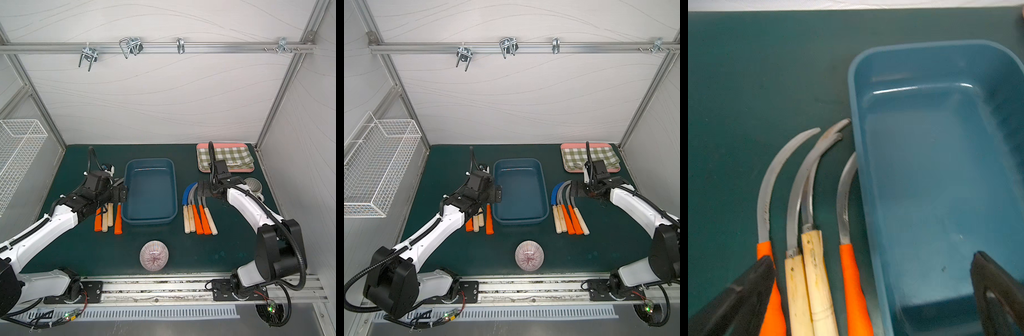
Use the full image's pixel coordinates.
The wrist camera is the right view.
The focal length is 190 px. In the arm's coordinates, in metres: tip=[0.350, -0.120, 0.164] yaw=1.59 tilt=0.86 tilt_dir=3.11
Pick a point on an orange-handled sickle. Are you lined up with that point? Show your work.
Orange-handled sickle: at (854, 279)
Spot straight below the gripper: (859, 256)
Gap right in the image ≈ -0.005 m
Gap up in the image ≈ -0.022 m
Image right, in the arm's axes = (cos(yaw), sin(yaw)) = (cos(1.59), sin(1.59)) = (-0.019, 1.000)
Image up, in the arm's axes = (-sin(yaw), cos(yaw)) = (-1.000, -0.019)
Move = gap right · image right + gap up · image up = -0.005 · (-0.019, 1.000) + (-0.022) · (-1.000, -0.019) = (0.022, -0.005) m
Target = tip + move = (0.350, -0.120) + (0.022, -0.005) = (0.372, -0.125) m
Distance to move = √(0.022² + (-0.005)²) = 0.023 m
Lined up (within 0.02 m)? 0.023 ≥ 0.02, so no
